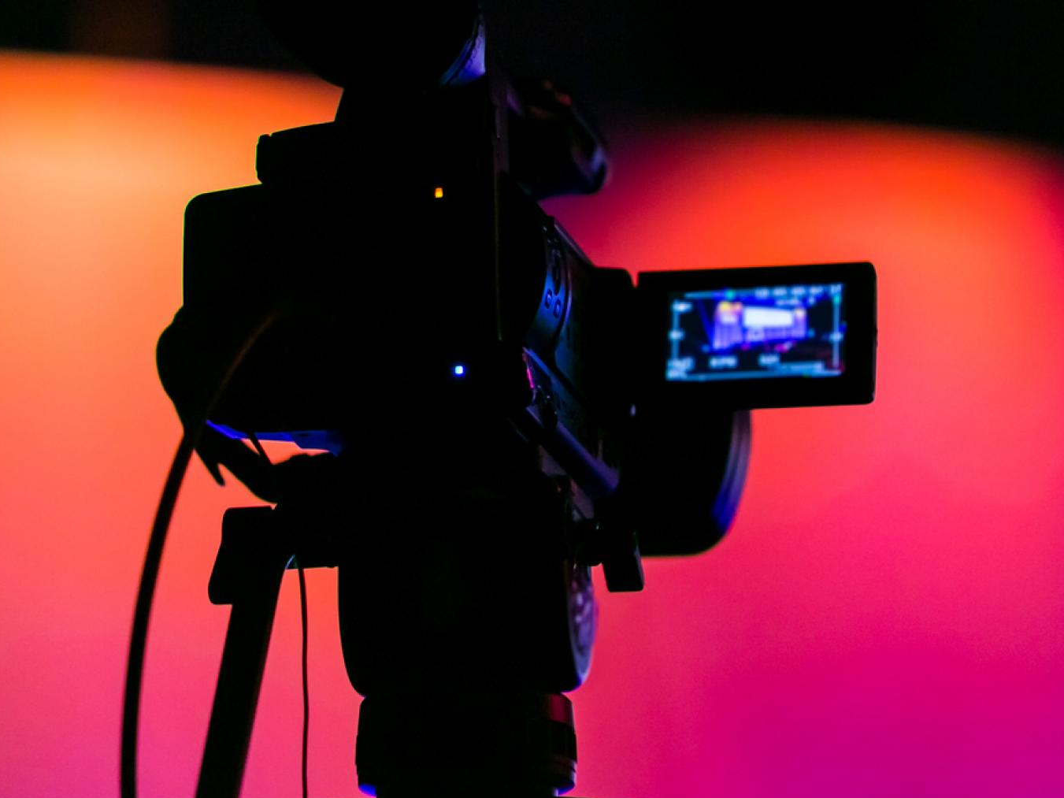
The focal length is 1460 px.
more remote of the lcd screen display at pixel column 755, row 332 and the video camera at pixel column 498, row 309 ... the lcd screen display
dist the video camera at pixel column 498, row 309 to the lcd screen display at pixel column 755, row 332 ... 6.4 inches
